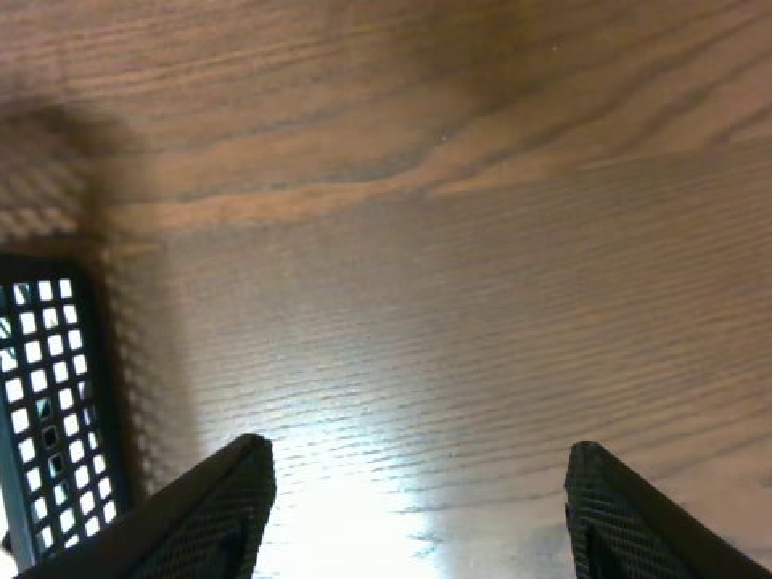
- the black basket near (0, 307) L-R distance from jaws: 16.0 cm to the left
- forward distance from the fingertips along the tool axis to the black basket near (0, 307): 10.4 cm
